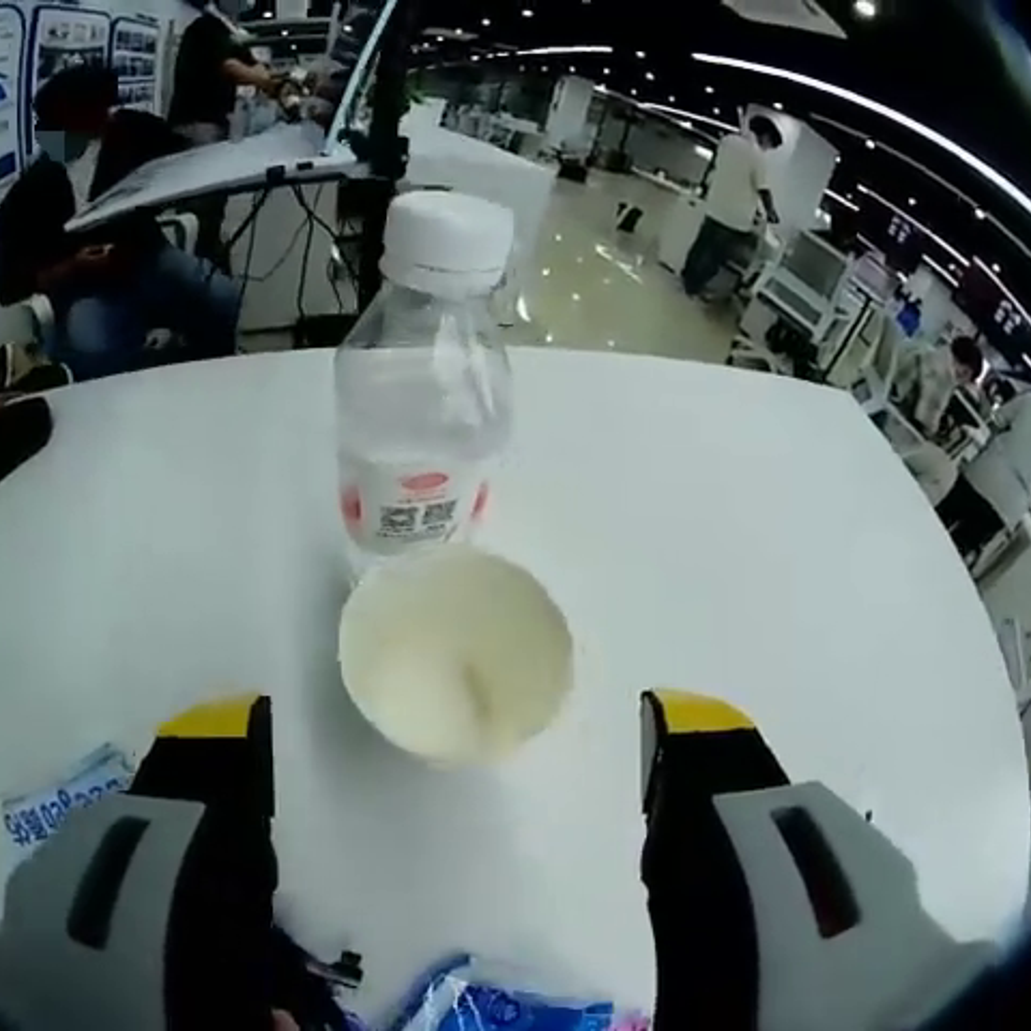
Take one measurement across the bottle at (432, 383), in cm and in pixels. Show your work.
Real span ≈ 5.1 cm
Endpoints: (335, 382), (509, 384)
Apparent span = sqrt((509 - 335)^2 + (384 - 382)^2) = 174 px
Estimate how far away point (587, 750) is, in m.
0.18
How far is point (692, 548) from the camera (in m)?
0.27
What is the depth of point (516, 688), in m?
0.12
